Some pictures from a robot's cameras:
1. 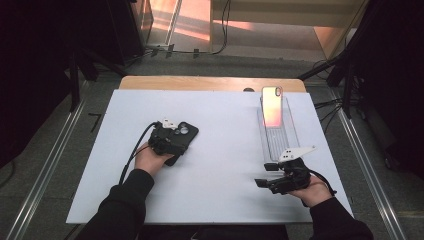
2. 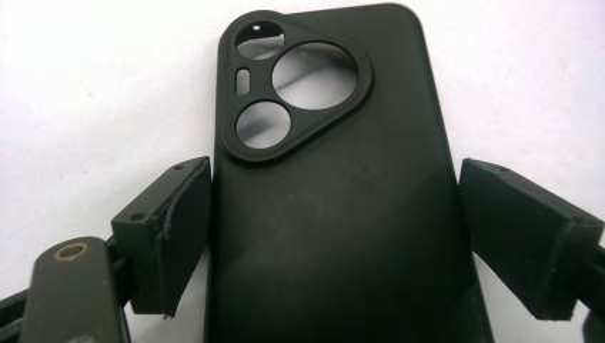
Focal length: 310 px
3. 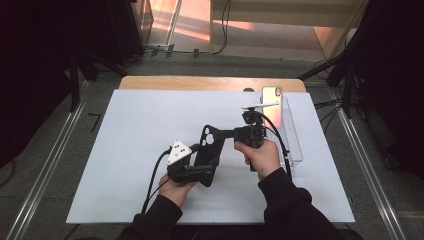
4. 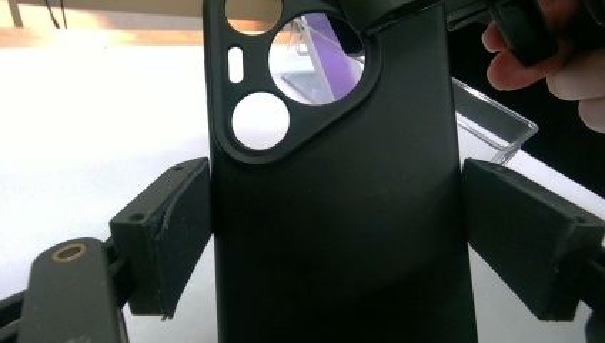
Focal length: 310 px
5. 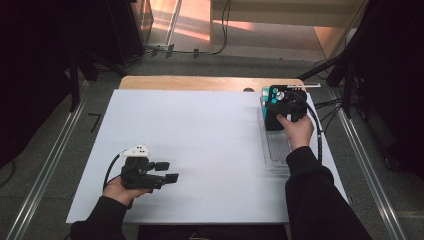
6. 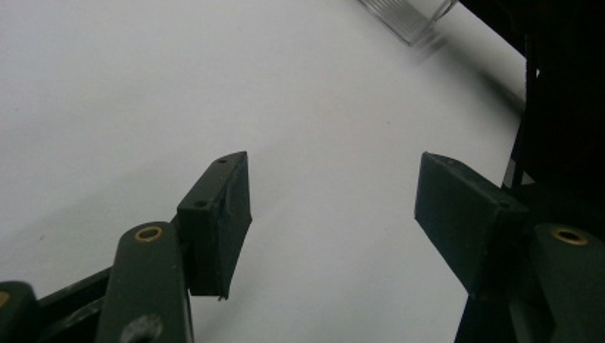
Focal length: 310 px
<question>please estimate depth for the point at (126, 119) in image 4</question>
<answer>250 millimeters</answer>
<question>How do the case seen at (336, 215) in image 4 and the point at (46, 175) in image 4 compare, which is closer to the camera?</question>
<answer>The case seen at (336, 215) in image 4</answer>
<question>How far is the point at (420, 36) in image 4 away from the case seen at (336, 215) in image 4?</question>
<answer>59 millimeters</answer>
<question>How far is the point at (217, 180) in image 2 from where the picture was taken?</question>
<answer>92 millimeters</answer>
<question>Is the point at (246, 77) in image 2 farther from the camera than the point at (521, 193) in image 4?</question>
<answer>Yes</answer>
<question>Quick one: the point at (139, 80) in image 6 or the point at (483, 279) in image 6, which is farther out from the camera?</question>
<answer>The point at (139, 80) in image 6</answer>
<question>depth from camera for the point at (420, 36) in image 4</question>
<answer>93 millimeters</answer>
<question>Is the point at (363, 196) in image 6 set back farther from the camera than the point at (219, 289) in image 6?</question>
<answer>Yes</answer>
